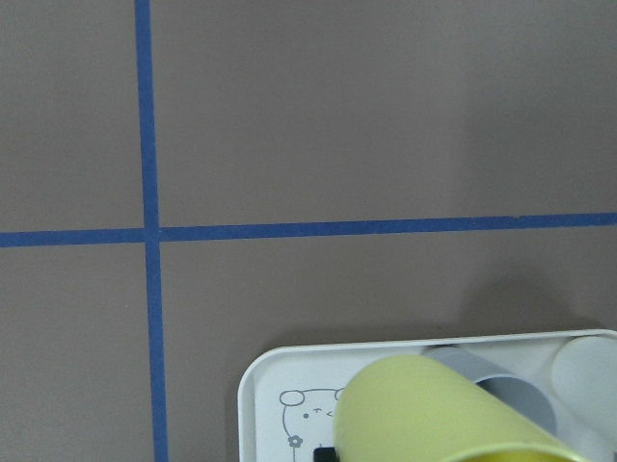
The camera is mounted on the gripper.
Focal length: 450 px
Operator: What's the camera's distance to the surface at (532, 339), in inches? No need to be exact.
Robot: Around 13 in.
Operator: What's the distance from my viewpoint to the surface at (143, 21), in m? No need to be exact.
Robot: Around 0.30 m.
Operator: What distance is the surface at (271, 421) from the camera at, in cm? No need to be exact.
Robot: Around 33 cm.
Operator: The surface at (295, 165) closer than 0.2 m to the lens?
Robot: Nope.
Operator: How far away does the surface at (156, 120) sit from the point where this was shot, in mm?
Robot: Around 310 mm.
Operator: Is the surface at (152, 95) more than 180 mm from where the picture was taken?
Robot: Yep.
